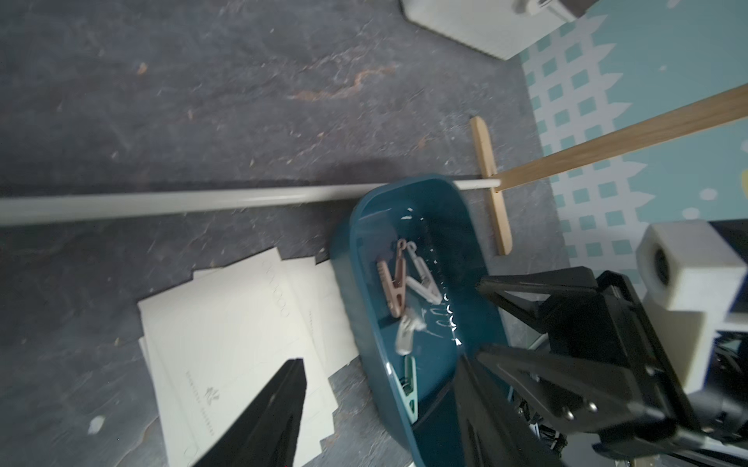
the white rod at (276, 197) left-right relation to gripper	left
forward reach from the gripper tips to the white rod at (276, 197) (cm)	14
